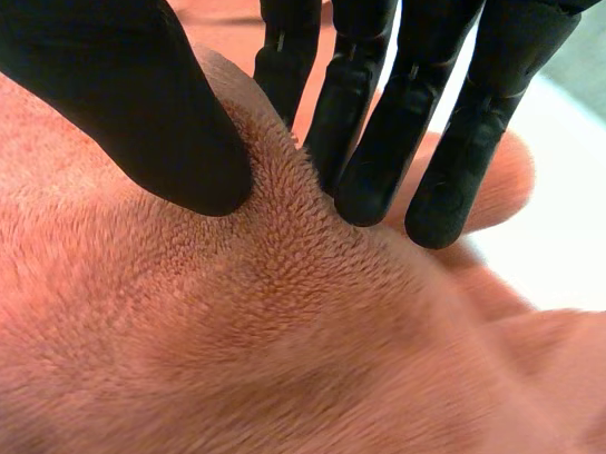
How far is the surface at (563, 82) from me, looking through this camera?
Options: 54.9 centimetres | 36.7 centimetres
54.9 centimetres
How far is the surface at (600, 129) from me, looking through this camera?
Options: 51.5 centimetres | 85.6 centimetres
51.5 centimetres
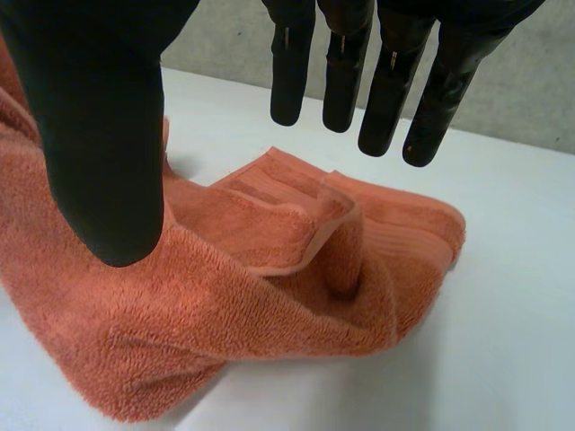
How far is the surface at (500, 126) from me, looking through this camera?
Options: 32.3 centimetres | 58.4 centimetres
58.4 centimetres
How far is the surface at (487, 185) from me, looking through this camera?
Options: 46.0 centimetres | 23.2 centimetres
46.0 centimetres
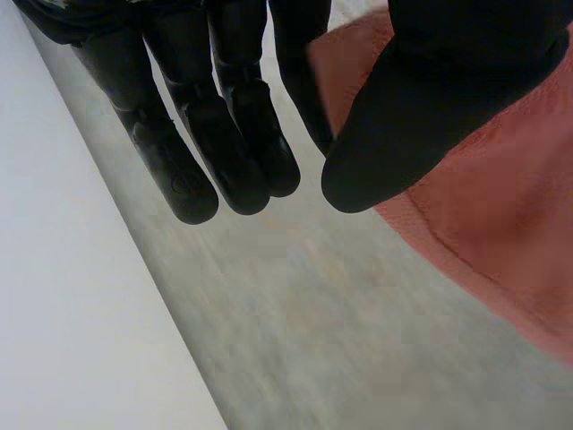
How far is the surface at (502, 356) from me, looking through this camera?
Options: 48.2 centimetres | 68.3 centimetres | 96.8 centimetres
48.2 centimetres
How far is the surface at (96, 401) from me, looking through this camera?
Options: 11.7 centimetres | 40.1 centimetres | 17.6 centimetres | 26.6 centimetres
40.1 centimetres
